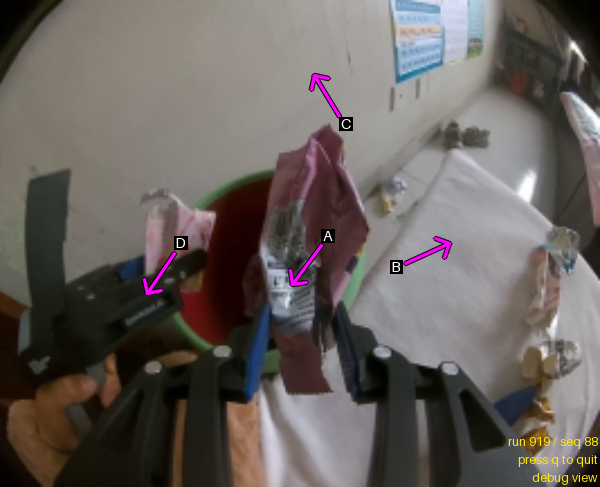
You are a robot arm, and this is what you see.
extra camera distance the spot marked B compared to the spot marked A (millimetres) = 108
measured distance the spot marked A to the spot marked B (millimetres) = 207
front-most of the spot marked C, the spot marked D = spot marked D
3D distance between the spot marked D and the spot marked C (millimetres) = 465
